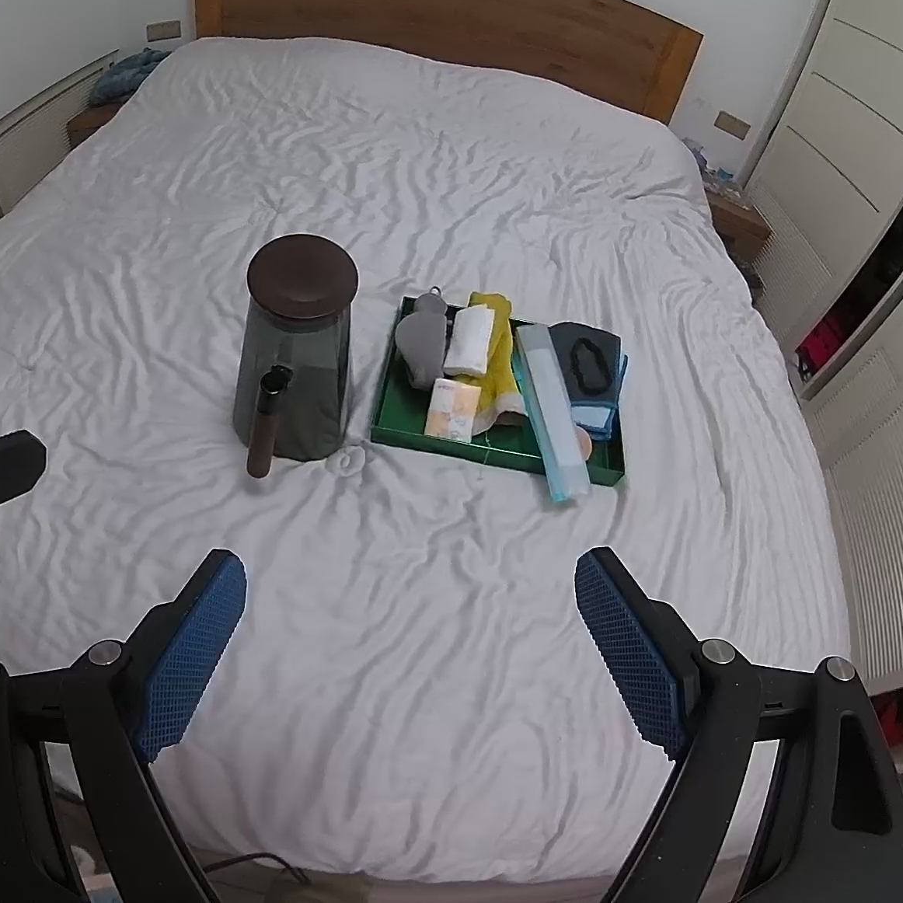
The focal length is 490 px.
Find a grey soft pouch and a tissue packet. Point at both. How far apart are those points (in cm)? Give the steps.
Grey soft pouch: at (423, 348), depth: about 58.9 cm
Tissue packet: at (450, 410), depth: about 54.8 cm
Difference across the image: about 8.1 cm
Depth difference = 58.9 - 54.8 = 4.1 cm
Straight-line distance = sqrt(difference across the image^2 + depth difference^2) = sqrt(8.1^2 + 4.1^2) = 9.1 cm
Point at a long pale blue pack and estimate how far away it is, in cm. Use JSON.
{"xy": [551, 410], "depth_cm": 54.7}
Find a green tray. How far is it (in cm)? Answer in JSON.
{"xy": [451, 449], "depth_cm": 54.7}
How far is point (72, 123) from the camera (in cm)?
119.8
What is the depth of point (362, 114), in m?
1.033
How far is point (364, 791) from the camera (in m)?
0.339
